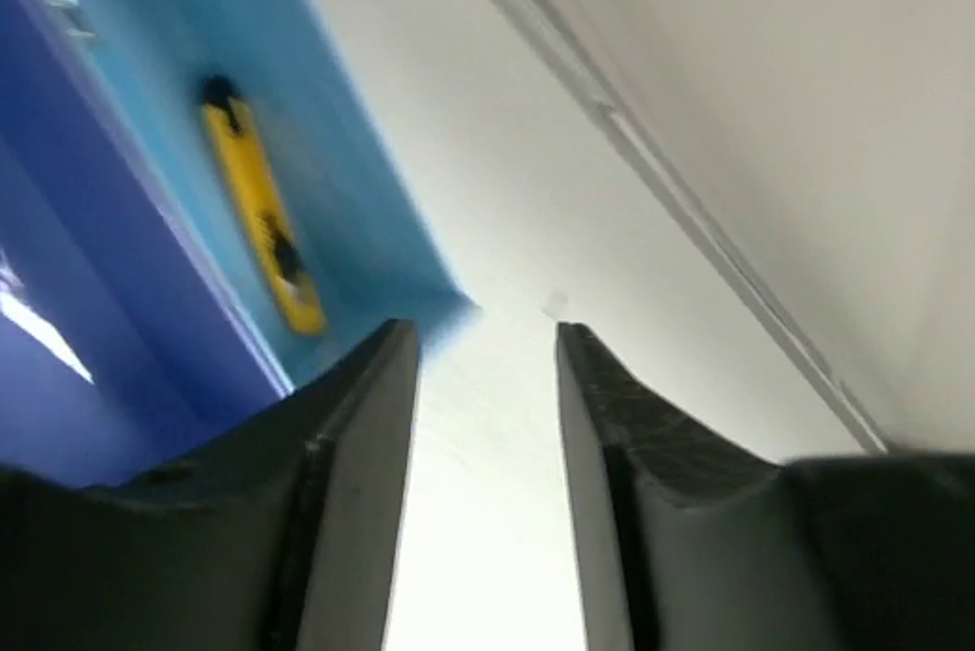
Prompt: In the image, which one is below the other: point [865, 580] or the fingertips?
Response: Point [865, 580].

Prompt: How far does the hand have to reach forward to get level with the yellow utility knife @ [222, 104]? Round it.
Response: 13 centimetres forward.

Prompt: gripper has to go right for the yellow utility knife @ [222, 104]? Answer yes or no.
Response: No.

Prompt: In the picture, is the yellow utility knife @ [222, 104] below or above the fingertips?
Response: Above.

